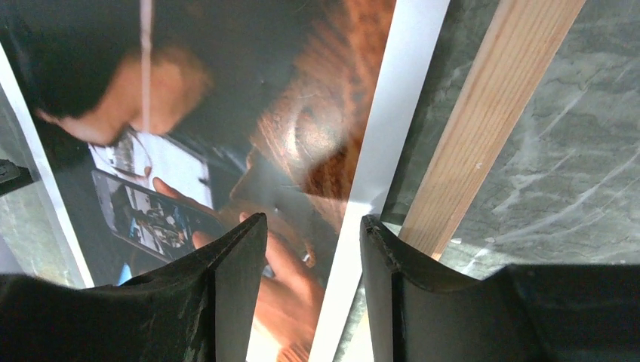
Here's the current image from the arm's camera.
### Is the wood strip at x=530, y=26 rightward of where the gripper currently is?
Yep

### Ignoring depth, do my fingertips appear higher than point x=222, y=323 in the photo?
Yep.

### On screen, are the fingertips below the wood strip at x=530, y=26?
Yep.

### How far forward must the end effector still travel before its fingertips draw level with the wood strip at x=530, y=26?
Roughly 1.5 cm.

